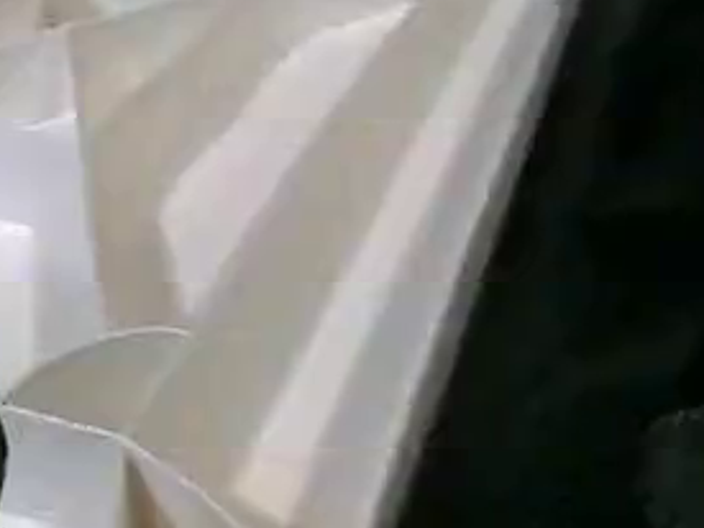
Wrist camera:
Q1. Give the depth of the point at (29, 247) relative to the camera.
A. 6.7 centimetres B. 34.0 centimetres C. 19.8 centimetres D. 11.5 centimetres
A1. B

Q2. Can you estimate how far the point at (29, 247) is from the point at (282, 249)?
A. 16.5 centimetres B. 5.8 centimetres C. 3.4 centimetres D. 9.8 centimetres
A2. D

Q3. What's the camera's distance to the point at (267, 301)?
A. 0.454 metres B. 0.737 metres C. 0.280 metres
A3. C

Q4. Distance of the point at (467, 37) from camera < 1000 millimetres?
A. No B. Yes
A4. B

